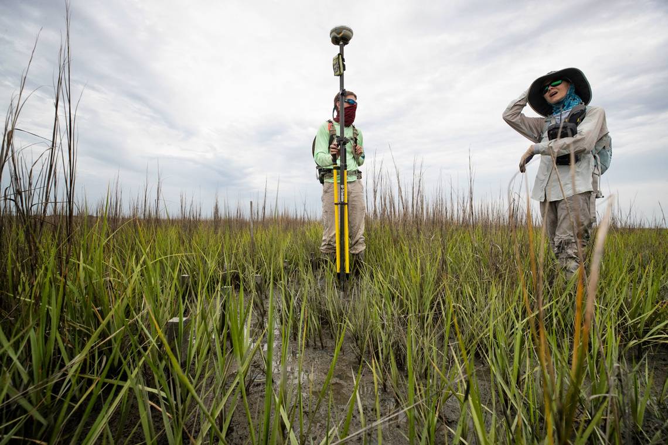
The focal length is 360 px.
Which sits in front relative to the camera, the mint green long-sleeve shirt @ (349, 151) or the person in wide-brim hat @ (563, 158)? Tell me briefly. The person in wide-brim hat.
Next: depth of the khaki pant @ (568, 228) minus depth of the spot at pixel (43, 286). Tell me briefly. Looks like 3.4 feet.
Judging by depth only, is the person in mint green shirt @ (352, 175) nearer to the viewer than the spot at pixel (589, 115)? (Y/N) N
